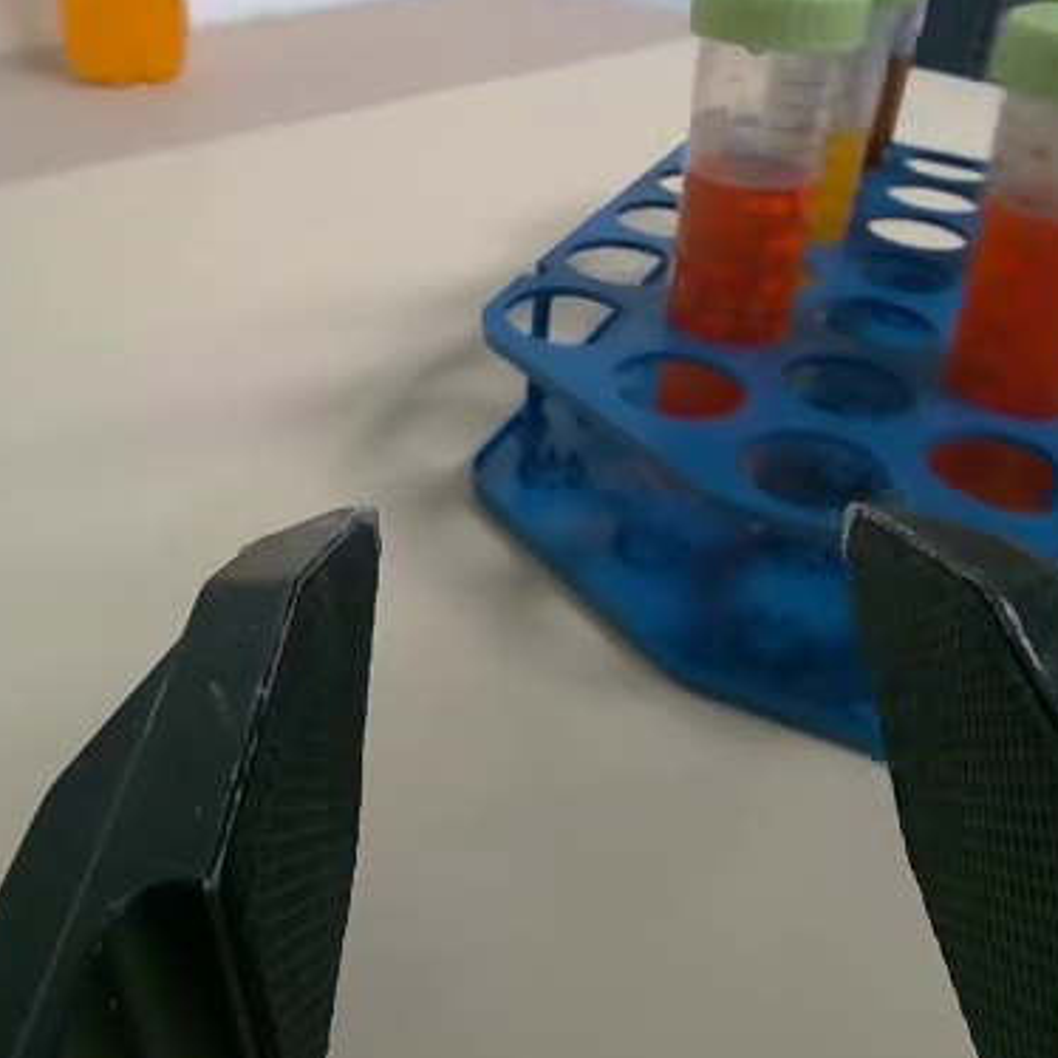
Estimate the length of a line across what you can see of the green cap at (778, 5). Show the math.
Real size: about 3.4 cm
Endpoints: (694, 3), (867, 9)
Apparent size = sqrt((867 - 694)^2 + (9 - 3)^2) = 173 px
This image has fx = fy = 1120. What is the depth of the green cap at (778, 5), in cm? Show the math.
Distance from the camera = focal length * real size / apparent size = 1120 * 3.4 / 173 = 22.0 cm
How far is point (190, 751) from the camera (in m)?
0.066
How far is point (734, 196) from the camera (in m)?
0.238
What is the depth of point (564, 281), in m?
0.276
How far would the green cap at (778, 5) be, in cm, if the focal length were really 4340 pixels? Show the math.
Distance from the camera = focal length * real size / apparent size = 4340 * 3.4 / 173 = 85.3 cm
